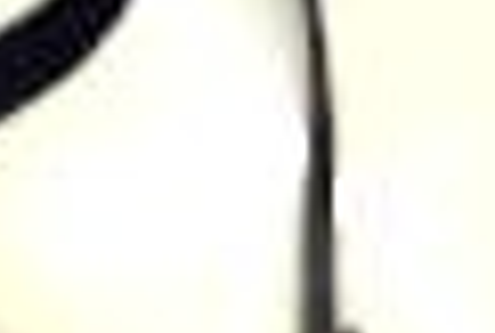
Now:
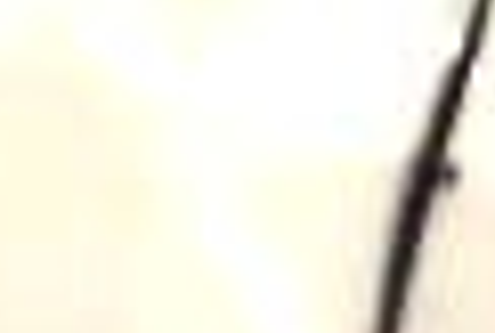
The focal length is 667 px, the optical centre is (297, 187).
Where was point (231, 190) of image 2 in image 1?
out of view
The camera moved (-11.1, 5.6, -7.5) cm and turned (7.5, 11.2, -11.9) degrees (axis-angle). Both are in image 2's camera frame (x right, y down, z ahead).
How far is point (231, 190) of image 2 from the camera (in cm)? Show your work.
Match in image 1: out of view, so can't triangulate
Depth by eye ~ 19.4 cm
